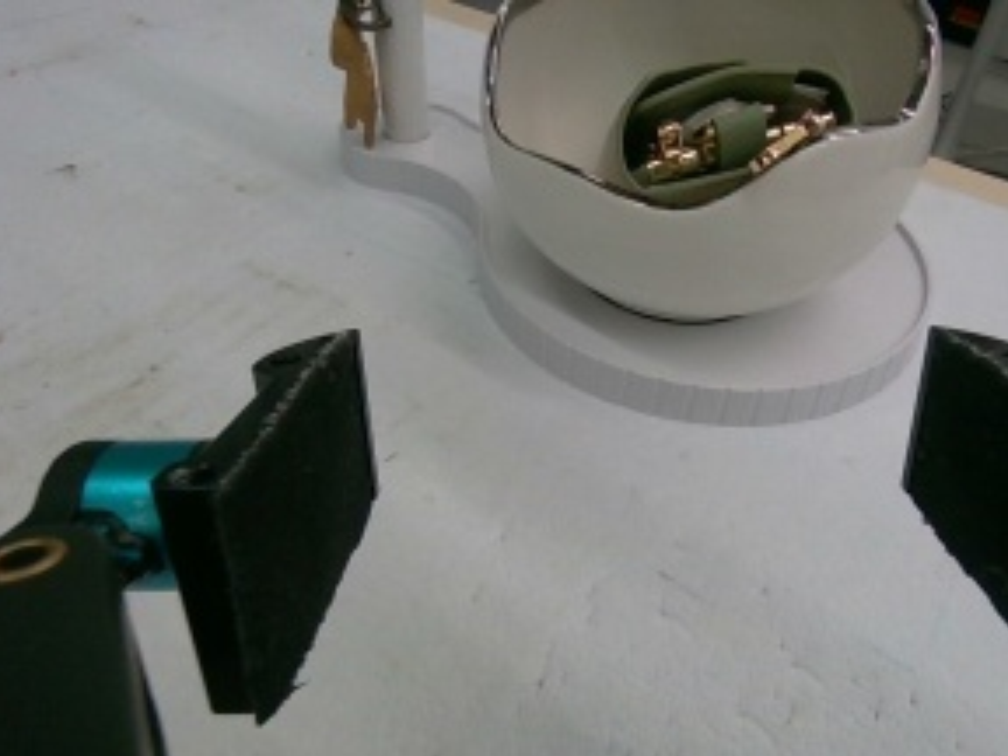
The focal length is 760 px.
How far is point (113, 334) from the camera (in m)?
0.245
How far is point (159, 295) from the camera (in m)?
0.260
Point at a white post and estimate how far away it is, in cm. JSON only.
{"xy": [404, 40], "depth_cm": 29.9}
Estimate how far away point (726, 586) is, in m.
0.191
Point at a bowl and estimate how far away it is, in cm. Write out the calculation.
Location: (722, 257)
Edges: (491, 161), (922, 161)
Size in pixels = 922 - 491 = 431 px
True size ~ 11.7 cm
Depth = focal length * true size / size in pixels = 760 * 11.7 / 431 = 20.6 cm
